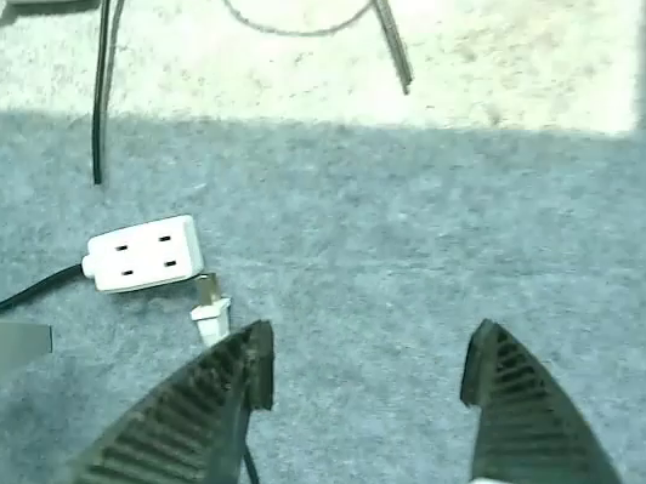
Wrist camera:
Say the depth of the point at x=20, y=5. -> 268 mm
Give me the range from the camera to the point at x=437, y=40. -> 267 mm
What is the depth value of the point at x=358, y=386? -> 281 mm
